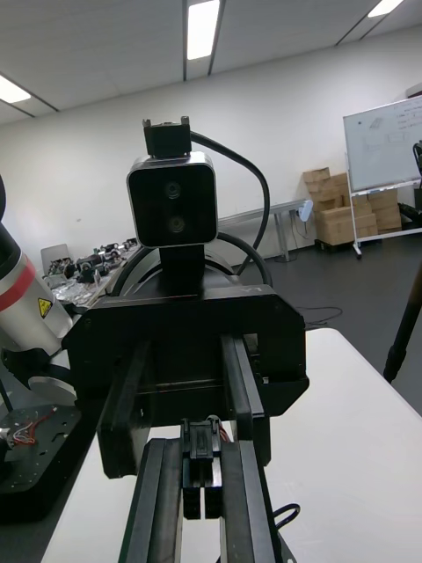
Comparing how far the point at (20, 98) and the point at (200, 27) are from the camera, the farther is the point at (20, 98).
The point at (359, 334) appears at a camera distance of 2.55 meters.
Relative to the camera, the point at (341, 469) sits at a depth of 0.61 meters.
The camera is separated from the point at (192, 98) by 4.61 meters.
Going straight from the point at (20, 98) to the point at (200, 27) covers 2.27 meters.
